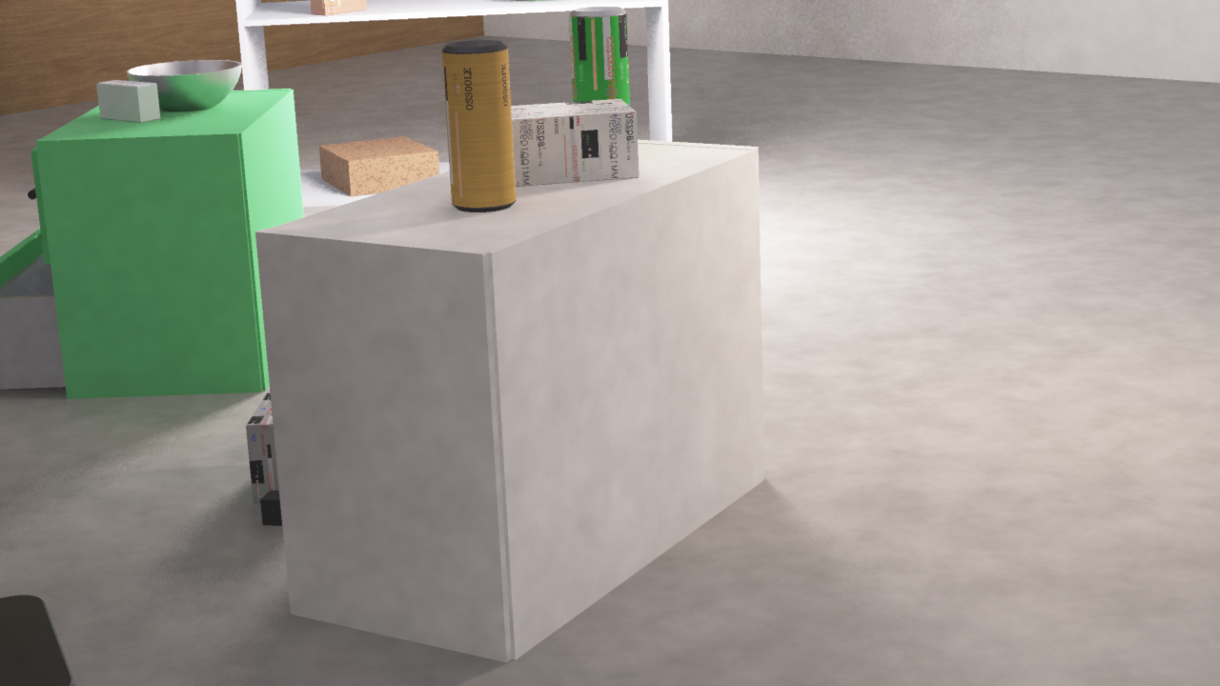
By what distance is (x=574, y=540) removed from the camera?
1553 millimetres

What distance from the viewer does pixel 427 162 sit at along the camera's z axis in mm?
3315

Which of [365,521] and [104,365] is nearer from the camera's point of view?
[365,521]

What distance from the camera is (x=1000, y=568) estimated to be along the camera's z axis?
1.630 m

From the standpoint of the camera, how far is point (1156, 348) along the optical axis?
2.242 meters

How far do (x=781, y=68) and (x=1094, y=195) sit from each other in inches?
66.42

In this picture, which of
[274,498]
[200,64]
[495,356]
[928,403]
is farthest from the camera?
[200,64]

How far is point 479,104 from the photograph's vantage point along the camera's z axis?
151.7 cm

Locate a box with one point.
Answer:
[574,142]

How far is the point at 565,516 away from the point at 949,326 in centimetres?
96.4

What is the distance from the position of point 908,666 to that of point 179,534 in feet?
2.349

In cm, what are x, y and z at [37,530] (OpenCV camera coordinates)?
(-54.5, 17.8, 181.0)

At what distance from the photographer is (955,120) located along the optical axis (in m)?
3.833

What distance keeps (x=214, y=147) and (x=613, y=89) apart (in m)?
0.592

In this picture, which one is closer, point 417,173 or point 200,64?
point 200,64

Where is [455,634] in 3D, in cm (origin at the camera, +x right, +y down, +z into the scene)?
(-12.3, 23.1, 150.9)

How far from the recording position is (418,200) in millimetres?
1603

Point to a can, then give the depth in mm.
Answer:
(478, 125), 1522 mm

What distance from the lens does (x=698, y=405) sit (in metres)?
1.722
